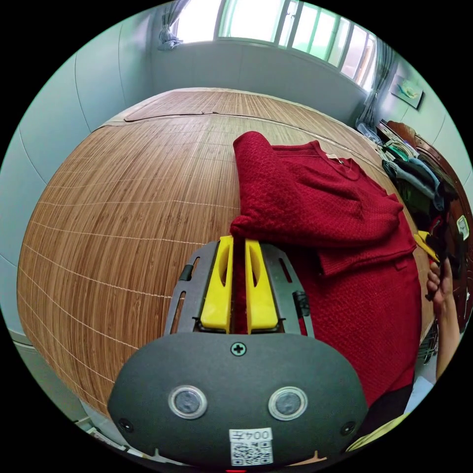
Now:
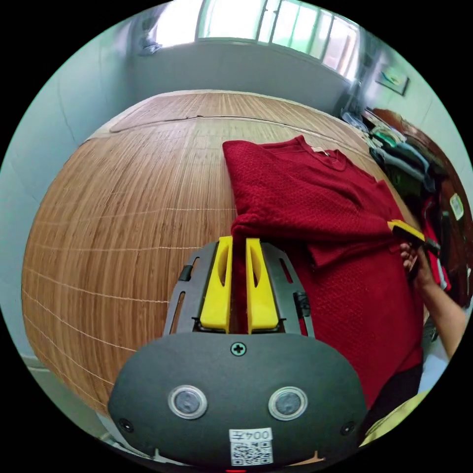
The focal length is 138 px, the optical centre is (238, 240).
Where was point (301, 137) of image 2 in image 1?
[316, 142]
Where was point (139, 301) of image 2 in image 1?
[134, 293]
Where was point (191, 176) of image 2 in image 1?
[202, 171]
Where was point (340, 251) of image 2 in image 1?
[348, 261]
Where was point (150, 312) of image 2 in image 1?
[145, 305]
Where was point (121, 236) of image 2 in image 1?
[124, 224]
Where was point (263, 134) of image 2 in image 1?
[278, 136]
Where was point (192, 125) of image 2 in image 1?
[207, 121]
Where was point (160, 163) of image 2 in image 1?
[171, 155]
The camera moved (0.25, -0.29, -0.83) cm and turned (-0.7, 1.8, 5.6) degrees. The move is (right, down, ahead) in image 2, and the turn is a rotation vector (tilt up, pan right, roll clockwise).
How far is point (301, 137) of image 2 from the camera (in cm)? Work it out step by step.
Same point in image 1: (316, 142)
Lens distortion: too large to triangulate
Depth ~ 29.4 cm
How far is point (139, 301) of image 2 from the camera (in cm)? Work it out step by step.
Same point in image 1: (134, 293)
Lens distortion: too large to triangulate
Depth ~ 13.5 cm
